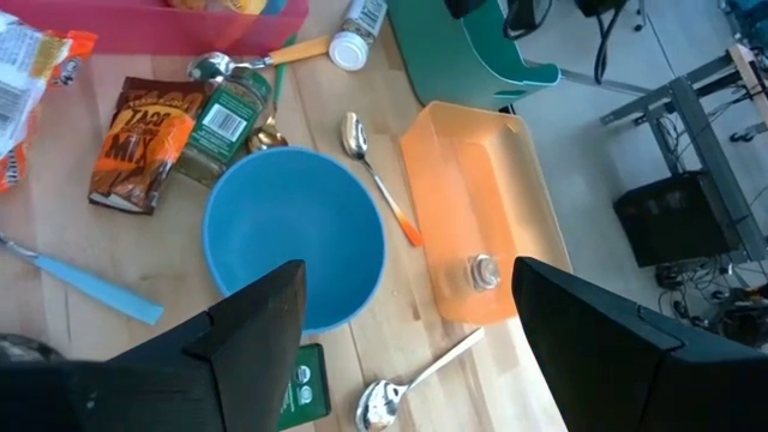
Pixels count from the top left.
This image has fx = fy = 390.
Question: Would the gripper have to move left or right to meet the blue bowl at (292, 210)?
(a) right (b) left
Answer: b

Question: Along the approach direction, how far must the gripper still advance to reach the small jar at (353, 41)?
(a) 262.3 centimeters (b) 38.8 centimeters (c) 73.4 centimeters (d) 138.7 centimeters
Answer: b

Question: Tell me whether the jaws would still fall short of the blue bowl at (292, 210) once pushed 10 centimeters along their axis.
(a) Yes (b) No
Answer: a

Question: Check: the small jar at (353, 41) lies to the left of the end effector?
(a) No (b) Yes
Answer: b

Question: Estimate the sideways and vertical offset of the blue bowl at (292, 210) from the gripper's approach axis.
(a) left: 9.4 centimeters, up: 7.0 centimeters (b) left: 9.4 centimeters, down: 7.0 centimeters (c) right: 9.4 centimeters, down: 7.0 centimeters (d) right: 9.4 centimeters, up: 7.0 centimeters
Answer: b

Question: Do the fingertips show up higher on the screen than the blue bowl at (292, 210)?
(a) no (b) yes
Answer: a

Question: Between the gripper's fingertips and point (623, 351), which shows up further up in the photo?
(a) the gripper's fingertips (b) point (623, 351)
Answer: a

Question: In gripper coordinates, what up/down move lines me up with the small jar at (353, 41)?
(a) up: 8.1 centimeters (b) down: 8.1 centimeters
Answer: a

